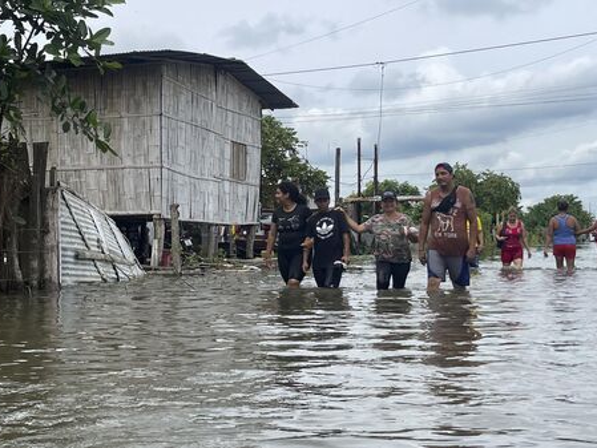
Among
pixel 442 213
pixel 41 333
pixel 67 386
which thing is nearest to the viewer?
pixel 67 386

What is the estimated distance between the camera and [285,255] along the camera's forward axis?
12031 millimetres

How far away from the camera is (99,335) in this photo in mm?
7760

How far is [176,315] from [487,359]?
175 inches

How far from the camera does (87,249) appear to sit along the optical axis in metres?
15.8

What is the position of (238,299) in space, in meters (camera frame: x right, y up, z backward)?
(-0.77, -0.97, -12.34)

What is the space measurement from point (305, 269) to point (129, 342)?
501cm

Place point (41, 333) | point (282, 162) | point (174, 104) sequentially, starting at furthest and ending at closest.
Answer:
1. point (282, 162)
2. point (174, 104)
3. point (41, 333)

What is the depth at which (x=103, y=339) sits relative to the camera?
294 inches

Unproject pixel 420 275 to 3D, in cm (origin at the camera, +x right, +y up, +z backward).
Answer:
(257, -109, -2031)

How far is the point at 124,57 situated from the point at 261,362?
1883 centimetres

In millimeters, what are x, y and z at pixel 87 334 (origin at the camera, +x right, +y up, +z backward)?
(-1731, -904, -7831)

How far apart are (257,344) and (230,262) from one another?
21.1m

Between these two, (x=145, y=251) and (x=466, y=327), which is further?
(x=145, y=251)

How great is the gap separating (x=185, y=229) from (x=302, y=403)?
1150 inches

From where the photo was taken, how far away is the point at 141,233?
92.9 feet

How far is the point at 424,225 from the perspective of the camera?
10.9m

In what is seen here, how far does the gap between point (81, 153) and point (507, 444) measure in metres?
22.0

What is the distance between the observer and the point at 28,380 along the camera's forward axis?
534 centimetres

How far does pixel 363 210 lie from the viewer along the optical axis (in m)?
56.0

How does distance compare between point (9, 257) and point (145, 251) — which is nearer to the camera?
point (9, 257)

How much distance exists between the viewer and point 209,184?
2743 cm

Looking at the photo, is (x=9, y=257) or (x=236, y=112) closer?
(x=9, y=257)
